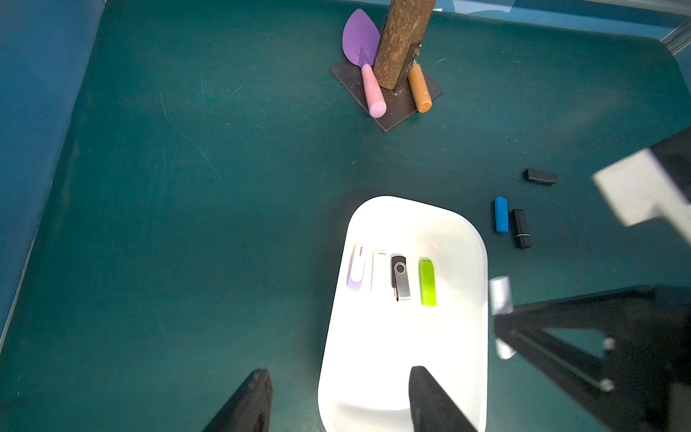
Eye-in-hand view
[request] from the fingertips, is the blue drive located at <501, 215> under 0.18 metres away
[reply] nope
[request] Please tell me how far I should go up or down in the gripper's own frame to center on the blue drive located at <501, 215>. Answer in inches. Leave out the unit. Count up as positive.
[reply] -2.3
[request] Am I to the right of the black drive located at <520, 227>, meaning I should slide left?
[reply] nope
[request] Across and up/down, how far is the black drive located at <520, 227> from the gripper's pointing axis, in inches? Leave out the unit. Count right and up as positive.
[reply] (10.3, -2.9)
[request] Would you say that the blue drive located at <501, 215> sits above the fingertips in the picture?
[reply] yep
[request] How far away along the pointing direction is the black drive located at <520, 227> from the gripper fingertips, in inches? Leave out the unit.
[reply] 9.9
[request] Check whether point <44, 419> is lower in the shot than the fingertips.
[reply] yep
